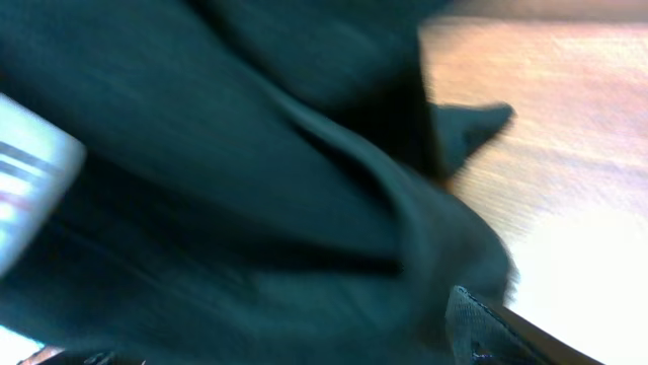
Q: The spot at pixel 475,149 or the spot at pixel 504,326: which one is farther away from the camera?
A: The spot at pixel 475,149.
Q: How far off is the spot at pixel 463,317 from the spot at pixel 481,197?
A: 0.240 m.
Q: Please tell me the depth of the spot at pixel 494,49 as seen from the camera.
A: 0.375 m.
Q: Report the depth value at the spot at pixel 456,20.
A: 0.421 m.
